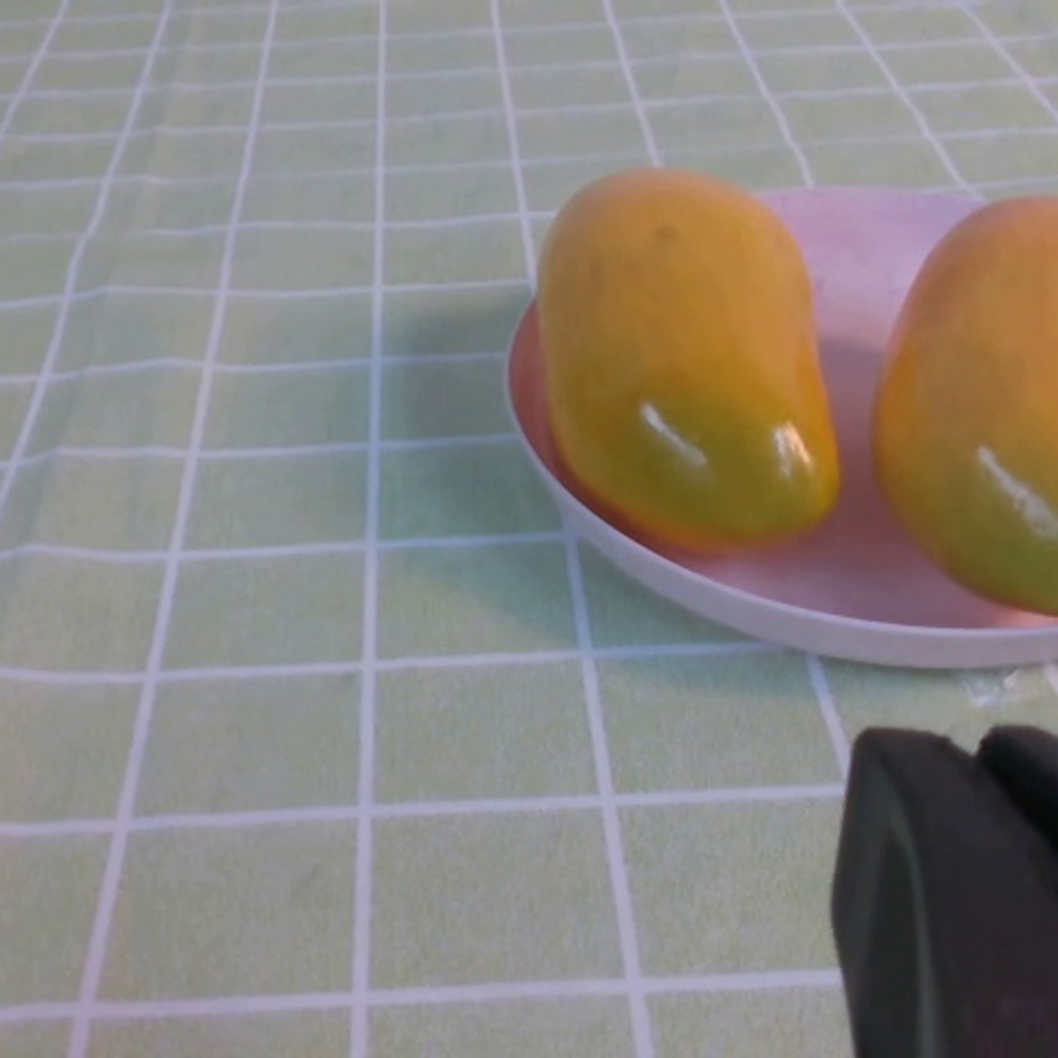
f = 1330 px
The width of the fruit at x=682, y=355 is 2.4 in.
Between the pink-lilac plate at x=781, y=620 and the fruit at x=682, y=355, the distance is 2.3 in.
